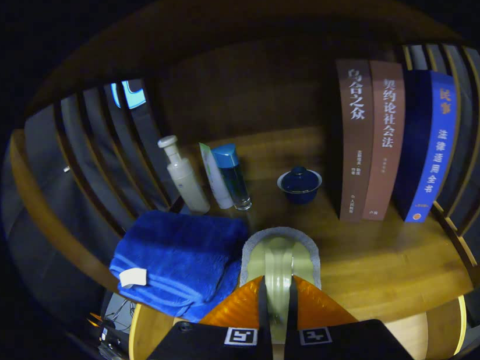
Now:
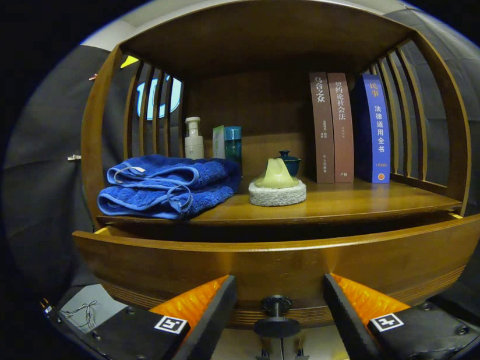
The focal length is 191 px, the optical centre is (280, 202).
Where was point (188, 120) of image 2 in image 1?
[163, 144]
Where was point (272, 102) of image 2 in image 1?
[274, 83]
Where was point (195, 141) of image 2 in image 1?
[181, 172]
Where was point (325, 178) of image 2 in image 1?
[350, 217]
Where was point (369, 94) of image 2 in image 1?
[436, 108]
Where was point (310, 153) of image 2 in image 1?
[333, 152]
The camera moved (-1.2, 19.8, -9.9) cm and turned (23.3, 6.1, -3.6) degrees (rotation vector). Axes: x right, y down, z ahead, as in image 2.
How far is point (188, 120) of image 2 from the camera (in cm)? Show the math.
Same point in image 1: (163, 144)
Lens distortion: too large to triangulate
Depth ≈ 35.7 cm
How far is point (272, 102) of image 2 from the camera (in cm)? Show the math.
Same point in image 1: (274, 83)
Lens distortion: too large to triangulate
Depth ≈ 45.6 cm
